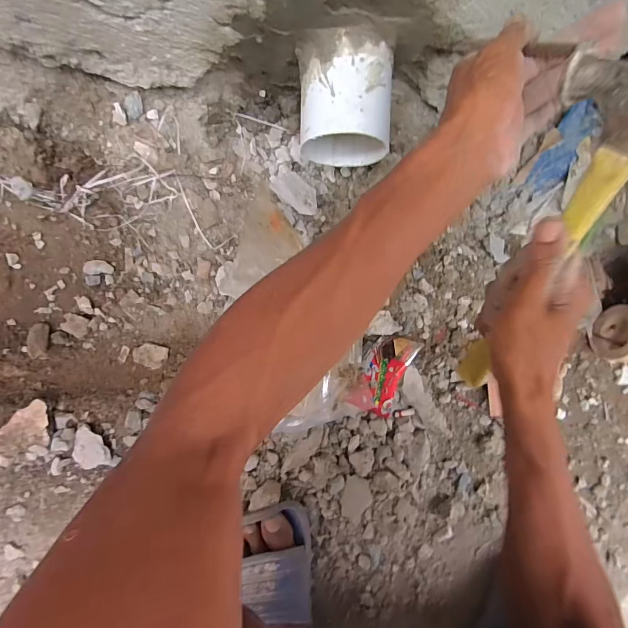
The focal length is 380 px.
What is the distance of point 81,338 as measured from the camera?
449mm

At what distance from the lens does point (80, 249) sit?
1.463ft

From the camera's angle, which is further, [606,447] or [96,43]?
[606,447]

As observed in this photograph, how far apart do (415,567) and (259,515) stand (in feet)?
0.724

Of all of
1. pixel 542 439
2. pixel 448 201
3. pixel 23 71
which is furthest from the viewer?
pixel 23 71

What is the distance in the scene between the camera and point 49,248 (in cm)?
43.9

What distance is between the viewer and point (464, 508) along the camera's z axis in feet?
1.637

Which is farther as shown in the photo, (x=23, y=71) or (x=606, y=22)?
(x=23, y=71)

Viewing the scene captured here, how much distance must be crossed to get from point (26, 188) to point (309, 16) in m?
0.344

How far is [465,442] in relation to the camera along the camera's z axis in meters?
0.503

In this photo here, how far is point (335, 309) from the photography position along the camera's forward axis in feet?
0.738

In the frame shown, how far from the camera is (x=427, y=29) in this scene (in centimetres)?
33.1

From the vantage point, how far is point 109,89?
0.431 metres

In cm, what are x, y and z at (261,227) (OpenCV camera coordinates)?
(-5.4, -9.0, 39.3)

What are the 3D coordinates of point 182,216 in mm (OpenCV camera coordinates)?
(-157, -116, 449)

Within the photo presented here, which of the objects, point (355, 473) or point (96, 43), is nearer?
point (96, 43)

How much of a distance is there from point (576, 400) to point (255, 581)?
1.552 ft

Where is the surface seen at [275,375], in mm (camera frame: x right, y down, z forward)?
(-22, 34, 210)

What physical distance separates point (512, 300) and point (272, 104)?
0.374 m

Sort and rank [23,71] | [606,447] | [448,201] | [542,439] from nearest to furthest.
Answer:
[448,201] < [542,439] < [23,71] < [606,447]

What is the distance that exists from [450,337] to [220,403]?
38.2 centimetres

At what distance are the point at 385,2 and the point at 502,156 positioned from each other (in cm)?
17.2

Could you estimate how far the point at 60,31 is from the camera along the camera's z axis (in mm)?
340
